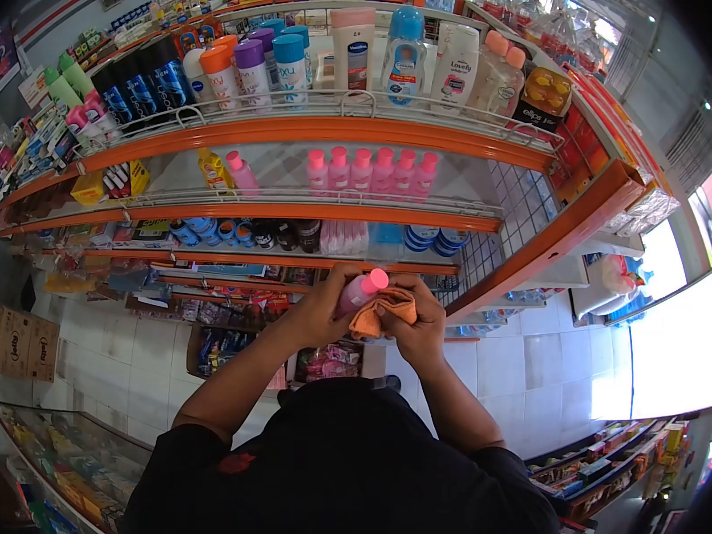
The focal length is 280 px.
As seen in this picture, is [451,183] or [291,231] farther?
[291,231]

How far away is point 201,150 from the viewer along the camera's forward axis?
392 millimetres

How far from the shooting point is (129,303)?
4.760 ft

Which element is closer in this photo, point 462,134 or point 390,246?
point 462,134

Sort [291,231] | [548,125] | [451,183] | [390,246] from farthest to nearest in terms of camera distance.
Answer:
[390,246] → [291,231] → [451,183] → [548,125]

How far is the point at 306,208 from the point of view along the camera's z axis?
22.29 inches

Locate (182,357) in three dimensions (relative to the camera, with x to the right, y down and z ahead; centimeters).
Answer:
(-114.4, 59.9, 148.2)

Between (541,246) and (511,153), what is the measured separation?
0.628ft

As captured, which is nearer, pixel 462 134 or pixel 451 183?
pixel 462 134

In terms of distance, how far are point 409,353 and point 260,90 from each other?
39.9 centimetres

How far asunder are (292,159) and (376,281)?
36.1cm

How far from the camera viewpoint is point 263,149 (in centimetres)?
54.9

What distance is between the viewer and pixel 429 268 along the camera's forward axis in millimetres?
742

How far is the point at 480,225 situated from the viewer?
0.522 metres

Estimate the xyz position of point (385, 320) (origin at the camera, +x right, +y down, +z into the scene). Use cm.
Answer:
(3.8, 6.8, 34.6)

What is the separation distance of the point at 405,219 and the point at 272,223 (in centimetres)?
33.5

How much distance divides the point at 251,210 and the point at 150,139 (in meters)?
0.299

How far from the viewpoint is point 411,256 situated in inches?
28.46

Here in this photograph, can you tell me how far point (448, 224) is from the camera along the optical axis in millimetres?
545

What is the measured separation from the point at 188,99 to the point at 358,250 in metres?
0.534

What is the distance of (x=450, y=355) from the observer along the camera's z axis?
1.569m

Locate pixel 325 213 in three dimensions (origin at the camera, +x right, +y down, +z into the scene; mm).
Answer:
(-63, -113, 567)

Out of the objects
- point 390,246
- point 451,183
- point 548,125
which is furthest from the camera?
point 390,246
